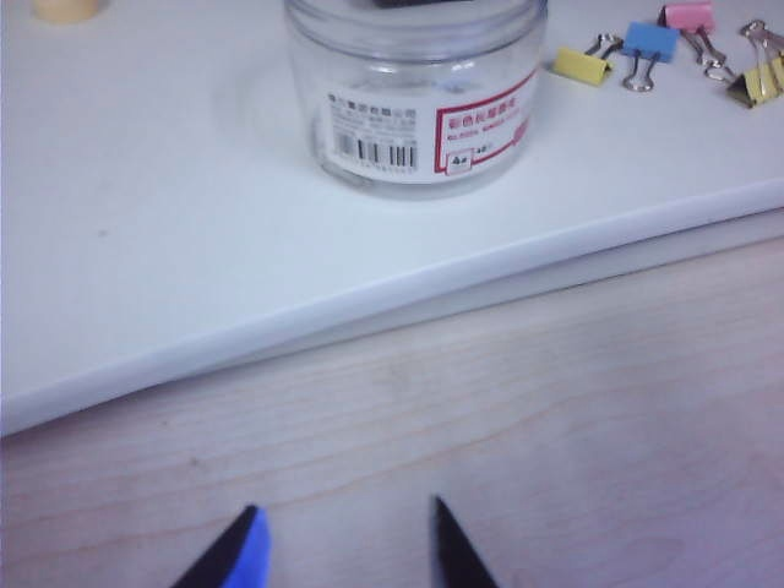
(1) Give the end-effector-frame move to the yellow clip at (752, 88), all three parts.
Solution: right 6.7 in, up 1.5 in and forward 8.3 in
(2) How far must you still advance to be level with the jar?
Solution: 5.3 in
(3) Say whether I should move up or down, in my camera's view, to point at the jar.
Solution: up
